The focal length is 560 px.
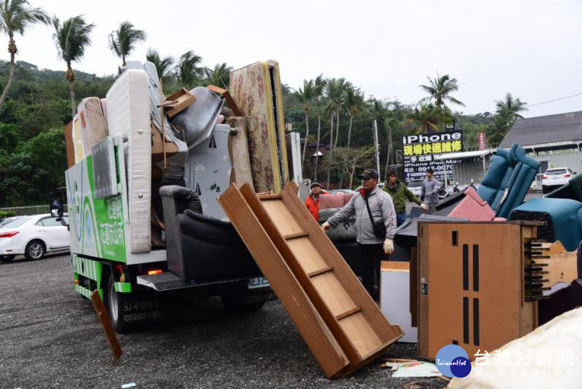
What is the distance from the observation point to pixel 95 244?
6.76m

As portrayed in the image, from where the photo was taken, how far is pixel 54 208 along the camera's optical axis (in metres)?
10.0

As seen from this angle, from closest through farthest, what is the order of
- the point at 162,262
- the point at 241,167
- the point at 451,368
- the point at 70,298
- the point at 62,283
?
the point at 451,368 → the point at 162,262 → the point at 241,167 → the point at 70,298 → the point at 62,283

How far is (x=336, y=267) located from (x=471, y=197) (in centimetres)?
183

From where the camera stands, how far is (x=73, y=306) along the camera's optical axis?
27.5 ft

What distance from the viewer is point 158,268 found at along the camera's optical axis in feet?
18.1

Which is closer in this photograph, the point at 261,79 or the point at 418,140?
the point at 261,79

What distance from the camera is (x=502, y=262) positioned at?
12.7ft

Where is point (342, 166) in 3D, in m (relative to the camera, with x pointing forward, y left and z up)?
(53.88, -4.97, 2.71)

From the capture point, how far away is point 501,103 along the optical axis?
70.2m

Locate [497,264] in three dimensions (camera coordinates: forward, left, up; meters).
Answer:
(3.91, -1.44, -0.49)

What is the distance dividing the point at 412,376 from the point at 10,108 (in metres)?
44.3

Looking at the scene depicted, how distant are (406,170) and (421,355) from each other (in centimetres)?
3324

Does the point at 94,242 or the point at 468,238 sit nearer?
the point at 468,238

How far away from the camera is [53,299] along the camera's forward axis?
9.17 metres

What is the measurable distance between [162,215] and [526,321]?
360 centimetres

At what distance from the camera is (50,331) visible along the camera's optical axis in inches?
265

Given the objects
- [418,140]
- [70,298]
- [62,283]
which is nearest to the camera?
[70,298]

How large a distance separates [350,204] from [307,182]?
1748mm

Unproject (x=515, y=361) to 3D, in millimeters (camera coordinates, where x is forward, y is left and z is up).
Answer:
(2719, -1092, -808)

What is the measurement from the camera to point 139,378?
457 cm

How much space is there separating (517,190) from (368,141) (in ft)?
197

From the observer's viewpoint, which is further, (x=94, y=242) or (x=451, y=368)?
(x=94, y=242)
